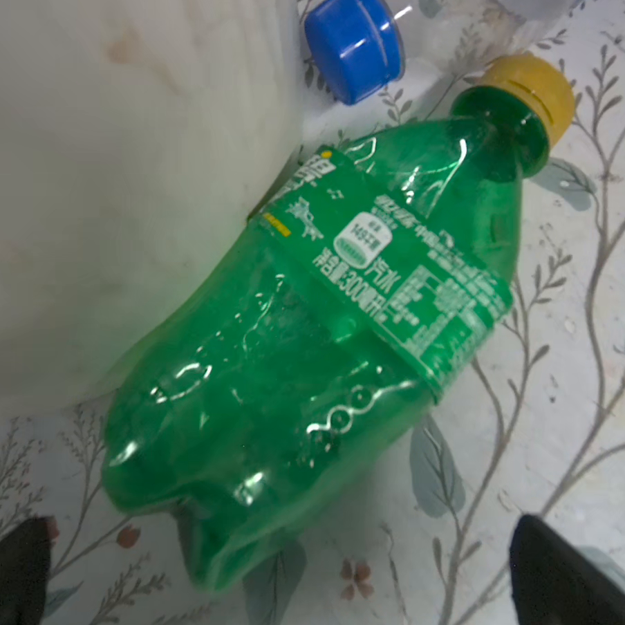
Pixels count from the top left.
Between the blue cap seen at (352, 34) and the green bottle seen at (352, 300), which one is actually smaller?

blue cap

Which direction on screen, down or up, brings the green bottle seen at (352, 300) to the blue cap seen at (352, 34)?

up

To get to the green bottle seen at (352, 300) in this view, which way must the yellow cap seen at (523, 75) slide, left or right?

left

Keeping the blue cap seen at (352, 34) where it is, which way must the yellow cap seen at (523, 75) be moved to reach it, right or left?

left

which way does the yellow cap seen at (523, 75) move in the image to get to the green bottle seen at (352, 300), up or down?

down

